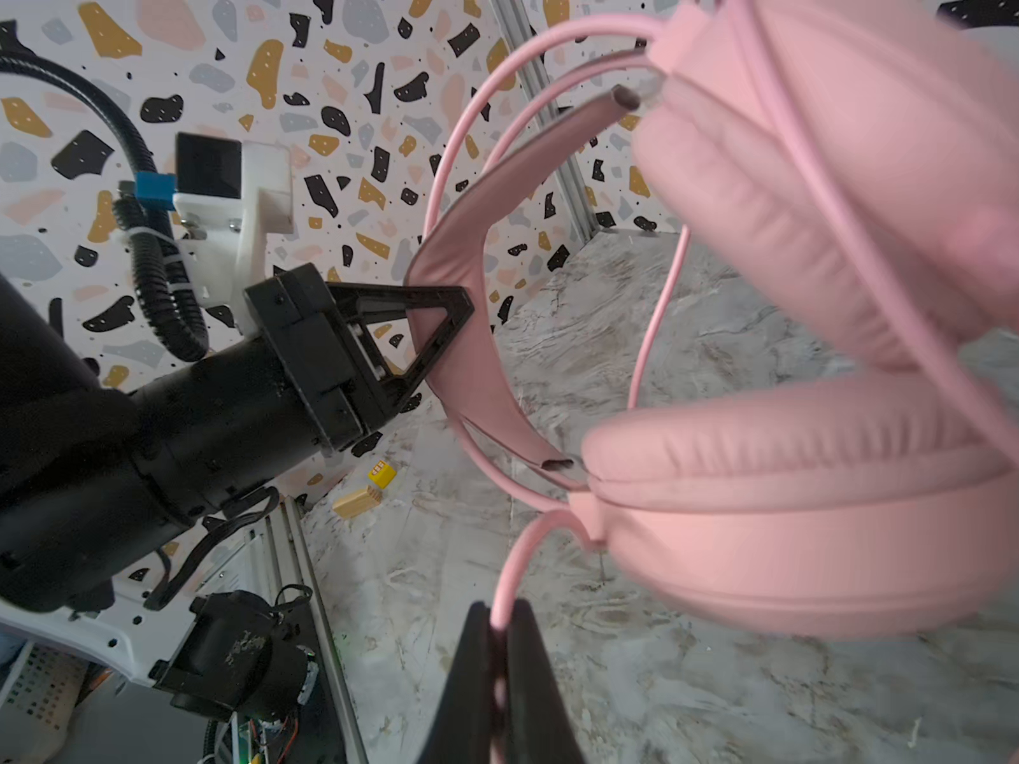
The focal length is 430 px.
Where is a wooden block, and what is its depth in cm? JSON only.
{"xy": [358, 502], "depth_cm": 59.4}
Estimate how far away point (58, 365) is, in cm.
12.7
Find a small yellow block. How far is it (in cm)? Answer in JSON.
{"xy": [383, 473], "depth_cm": 61.7}
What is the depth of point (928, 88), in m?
0.072
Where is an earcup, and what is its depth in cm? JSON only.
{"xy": [816, 507], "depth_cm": 8.3}
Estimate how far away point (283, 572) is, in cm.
59.8
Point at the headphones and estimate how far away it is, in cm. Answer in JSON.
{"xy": [846, 147], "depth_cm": 7.7}
